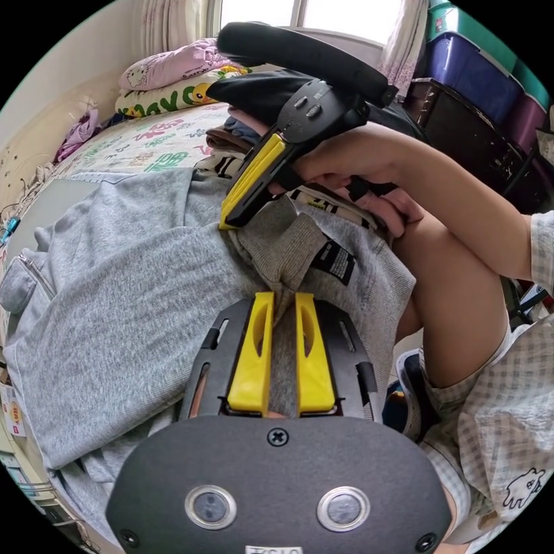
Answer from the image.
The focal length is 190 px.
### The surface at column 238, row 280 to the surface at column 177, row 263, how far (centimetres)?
about 8.0 cm

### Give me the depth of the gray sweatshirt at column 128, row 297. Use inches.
about 7.3 in

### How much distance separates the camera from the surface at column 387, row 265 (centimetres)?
about 23.7 cm

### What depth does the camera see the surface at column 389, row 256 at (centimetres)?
about 24.3 cm

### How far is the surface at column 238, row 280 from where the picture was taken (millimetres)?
about 202 mm

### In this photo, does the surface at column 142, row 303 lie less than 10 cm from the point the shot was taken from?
no

